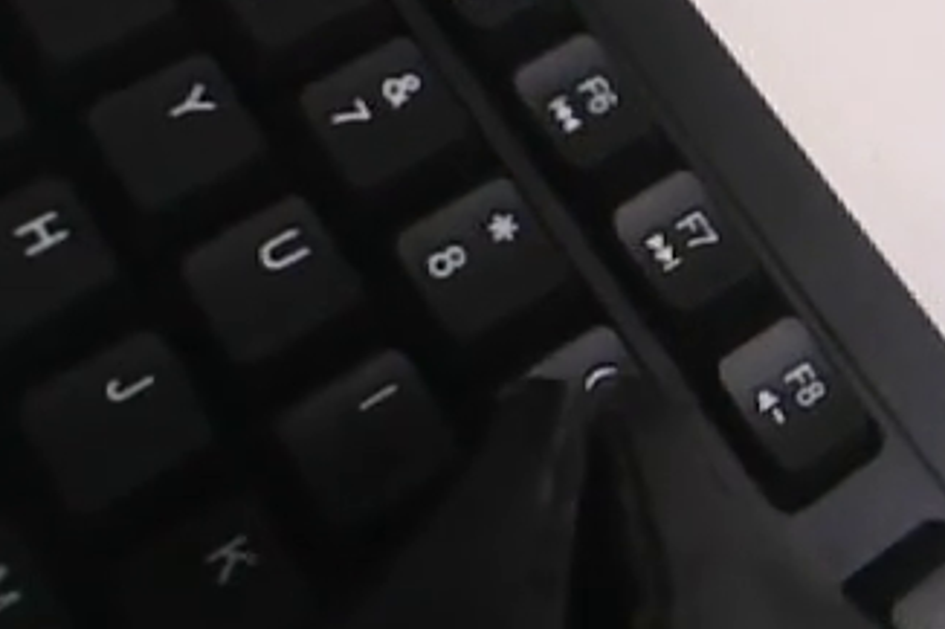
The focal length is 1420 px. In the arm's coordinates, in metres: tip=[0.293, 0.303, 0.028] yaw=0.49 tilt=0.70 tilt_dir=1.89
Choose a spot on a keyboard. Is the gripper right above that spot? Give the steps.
Keyboard: at (175, 88)
Where the gripper would land: (551, 568)
Offset right in the image: about -0.040 m
Offset up in the image: about 0.046 m
Image right, in the arm's axes = (cos(yaw), sin(yaw)) = (cos(0.49), sin(0.49)) = (0.882, 0.471)
Image up, in the arm's axes = (-sin(yaw), cos(yaw)) = (-0.471, 0.882)
Move = offset right * image right + offset up * image up = -0.040 * (0.882, 0.471) + 0.046 * (-0.471, 0.882) = (-0.057, 0.022) m
Goal = tip + move = (0.293, 0.303) + (-0.057, 0.022) = (0.236, 0.325) m
Distance to move = sqrt((-0.057)^2 + 0.022^2) = 0.061 m
Lined up (within 0.02 m)? 0.061 >= 0.02, so no
